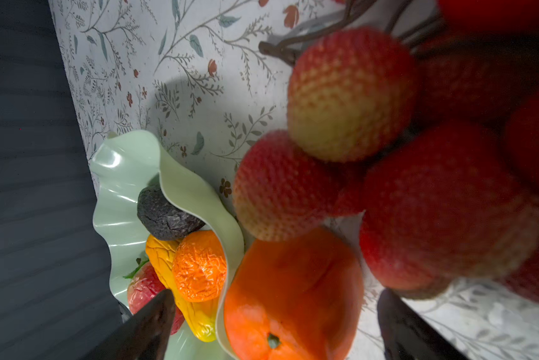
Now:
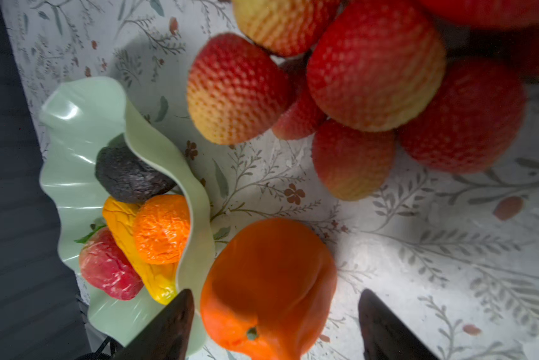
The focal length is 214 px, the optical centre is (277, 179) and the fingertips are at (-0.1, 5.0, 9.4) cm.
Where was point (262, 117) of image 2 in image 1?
[308, 226]
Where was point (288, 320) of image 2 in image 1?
out of view
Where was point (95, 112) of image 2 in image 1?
[135, 160]
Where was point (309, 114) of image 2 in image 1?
[359, 204]
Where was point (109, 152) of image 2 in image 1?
[149, 194]
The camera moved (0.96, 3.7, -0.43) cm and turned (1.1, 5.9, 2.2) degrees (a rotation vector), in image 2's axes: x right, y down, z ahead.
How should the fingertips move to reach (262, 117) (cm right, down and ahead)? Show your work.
Same point in image 1: (308, 226)
Lens distortion: small
With the camera's turn undone = (308, 226) rotated by (-1.1, -5.9, -2.2) degrees = (288, 229)
Parallax in y = 229 - 117 = 112 px
Pixels from centre = 229 - 179 = 50 px
Depth = (focal length * move down - pixels from centre * move ahead) / parallax = (214 * 3.7 - 50 * (-0.43)) / 112 = (791.8 - (-21.5)) / 112 = 813.3 / 112 = 7.3 cm
Right of the camera = (x - centre x) * depth / focal length = (262 - 277) * 7.3 / 214 = -0.5 cm
Down from the camera = (y - centre y) * depth / focal length = (117 - 179) * 7.3 / 214 = -2.1 cm
From the fingertips = (right, down, depth) - fingertips = (-0.5, -2.1, 7.3) - (-0.1, 5.0, 9.4) = (-0.4, -7.1, -2.1) cm
Between the fingers? no
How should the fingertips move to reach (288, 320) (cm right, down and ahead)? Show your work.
Same point in image 1: out of view, so can't triangulate
Depth by eye ≈ 9.5 cm
Right of the camera ≈ 0.5 cm
Down from the camera ≈ 5.9 cm
From the fingertips = (right, down, depth) - fingertips = (0.5, 5.9, 9.5) - (-0.1, 5.0, 9.4) = (0.6, 0.9, 0.1) cm
Between the fingers? yes
